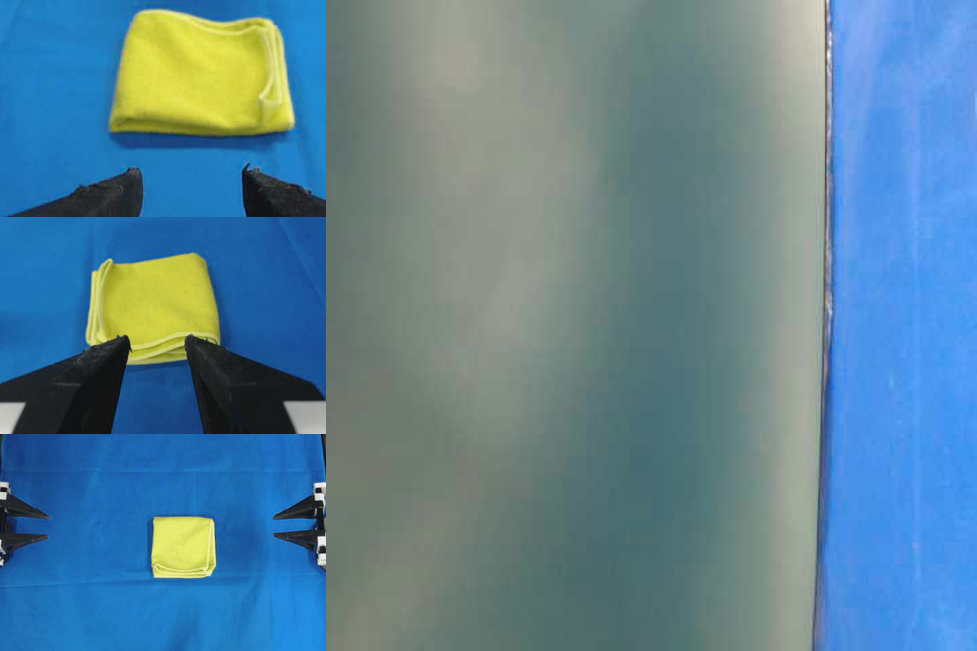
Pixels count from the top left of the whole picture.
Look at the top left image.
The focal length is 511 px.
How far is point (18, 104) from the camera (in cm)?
43.1
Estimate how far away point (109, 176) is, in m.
0.379
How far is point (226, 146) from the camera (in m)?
0.404
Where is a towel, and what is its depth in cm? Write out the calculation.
Pixel: (199, 75)
Edges: (118, 71), (286, 76)
Size in pixels = √((286 − 118)² + (76 − 71)²) = 168 px
Actual size ≈ 14.5 cm
Depth = focal length × actual size / size in pixels = 511 × 14.5 / 168 = 44.1 cm
